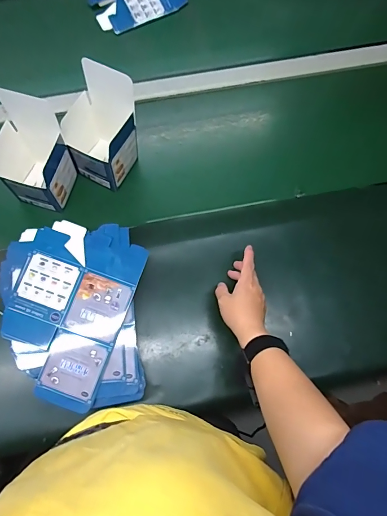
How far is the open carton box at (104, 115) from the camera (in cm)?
57.5
